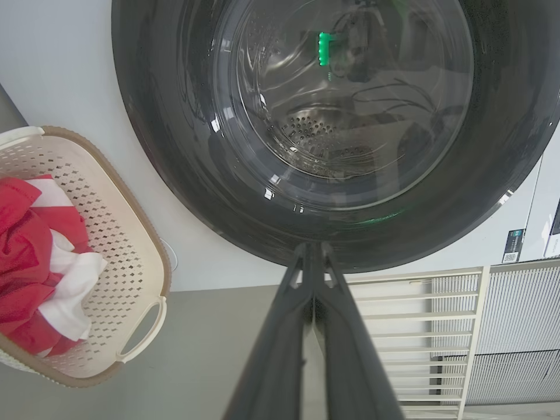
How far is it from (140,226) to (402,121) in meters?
0.41

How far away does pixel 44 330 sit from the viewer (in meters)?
0.35

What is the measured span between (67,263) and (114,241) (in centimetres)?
9.6

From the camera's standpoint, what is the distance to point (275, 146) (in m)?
0.40

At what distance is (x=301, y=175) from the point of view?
41.0 cm

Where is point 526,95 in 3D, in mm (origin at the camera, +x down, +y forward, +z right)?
(-114, 252, 245)

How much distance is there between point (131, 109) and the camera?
1.134ft

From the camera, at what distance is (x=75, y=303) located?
376 millimetres

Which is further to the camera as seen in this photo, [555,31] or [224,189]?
[224,189]

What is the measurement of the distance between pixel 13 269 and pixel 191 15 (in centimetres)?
33.4

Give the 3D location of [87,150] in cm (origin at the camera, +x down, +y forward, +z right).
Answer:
(-8.0, 40.2, -25.5)

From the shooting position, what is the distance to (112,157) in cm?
43.4

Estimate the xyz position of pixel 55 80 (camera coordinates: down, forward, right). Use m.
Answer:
(-0.169, 0.389, -0.292)

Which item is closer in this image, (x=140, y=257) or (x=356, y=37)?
(x=356, y=37)

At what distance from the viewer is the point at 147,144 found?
14.53 inches

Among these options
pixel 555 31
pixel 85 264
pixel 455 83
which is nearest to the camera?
pixel 555 31

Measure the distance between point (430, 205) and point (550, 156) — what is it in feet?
0.49

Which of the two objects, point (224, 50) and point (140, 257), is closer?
point (224, 50)

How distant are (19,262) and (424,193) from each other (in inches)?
18.74

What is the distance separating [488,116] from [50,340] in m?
0.56

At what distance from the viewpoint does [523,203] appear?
1.101 feet

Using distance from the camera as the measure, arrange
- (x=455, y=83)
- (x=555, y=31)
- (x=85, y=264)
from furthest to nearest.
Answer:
(x=85, y=264)
(x=455, y=83)
(x=555, y=31)

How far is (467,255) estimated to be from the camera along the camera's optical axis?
402 millimetres
